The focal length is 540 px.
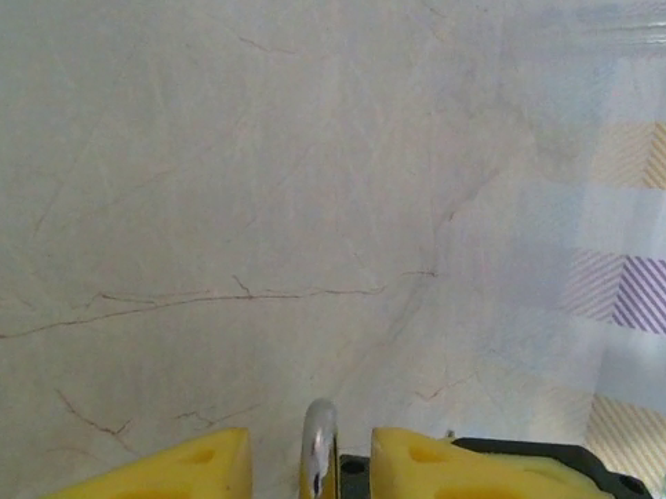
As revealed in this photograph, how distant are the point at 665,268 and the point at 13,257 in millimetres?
732

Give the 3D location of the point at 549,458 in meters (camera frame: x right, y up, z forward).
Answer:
(0.056, -0.054, 0.143)

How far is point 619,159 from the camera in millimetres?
473

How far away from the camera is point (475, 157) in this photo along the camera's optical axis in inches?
8.44

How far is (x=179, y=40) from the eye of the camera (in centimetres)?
9.6

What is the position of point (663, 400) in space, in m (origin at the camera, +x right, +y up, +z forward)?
(0.376, -0.172, 0.627)

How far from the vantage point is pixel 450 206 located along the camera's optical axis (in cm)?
20.2

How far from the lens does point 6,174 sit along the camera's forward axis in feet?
0.247

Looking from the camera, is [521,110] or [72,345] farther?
[521,110]

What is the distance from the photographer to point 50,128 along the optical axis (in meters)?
0.079

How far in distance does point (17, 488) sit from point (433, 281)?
149mm

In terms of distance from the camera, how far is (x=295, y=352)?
0.457ft

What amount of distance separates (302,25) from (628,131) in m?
0.457

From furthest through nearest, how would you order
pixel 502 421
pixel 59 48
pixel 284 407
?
pixel 502 421
pixel 284 407
pixel 59 48

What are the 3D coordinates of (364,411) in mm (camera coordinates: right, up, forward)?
(10, -52, 174)

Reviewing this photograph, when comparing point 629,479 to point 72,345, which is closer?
point 72,345

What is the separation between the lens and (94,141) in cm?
8.5

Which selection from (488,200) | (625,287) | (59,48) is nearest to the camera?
(59,48)

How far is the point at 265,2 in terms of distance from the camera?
0.111 meters

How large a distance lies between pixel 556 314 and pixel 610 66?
17.8 cm

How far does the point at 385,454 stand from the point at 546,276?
282mm

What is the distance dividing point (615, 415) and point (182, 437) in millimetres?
665

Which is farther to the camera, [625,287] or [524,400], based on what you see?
[625,287]
